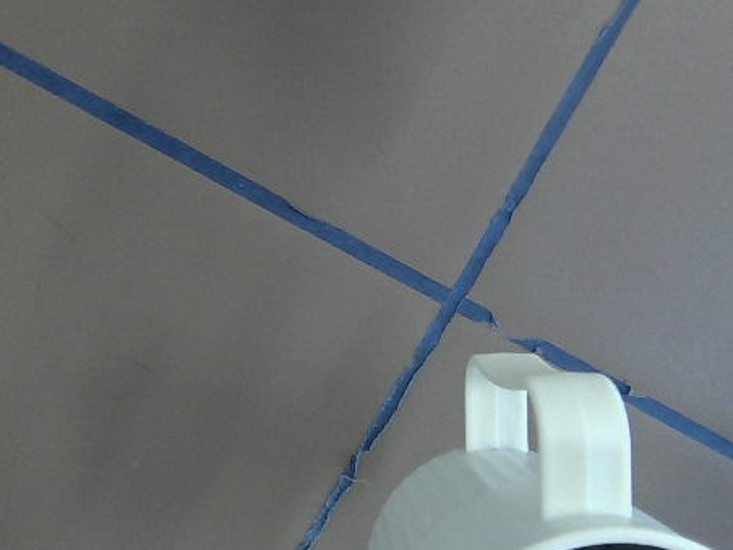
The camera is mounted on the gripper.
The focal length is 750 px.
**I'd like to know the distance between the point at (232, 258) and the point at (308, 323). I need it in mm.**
approximately 55 mm

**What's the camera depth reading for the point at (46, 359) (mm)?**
approximately 401 mm

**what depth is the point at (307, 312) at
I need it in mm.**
approximately 417 mm

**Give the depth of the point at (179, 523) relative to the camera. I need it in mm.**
approximately 430 mm

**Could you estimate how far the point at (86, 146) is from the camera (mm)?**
approximately 384 mm

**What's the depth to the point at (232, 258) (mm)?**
approximately 405 mm

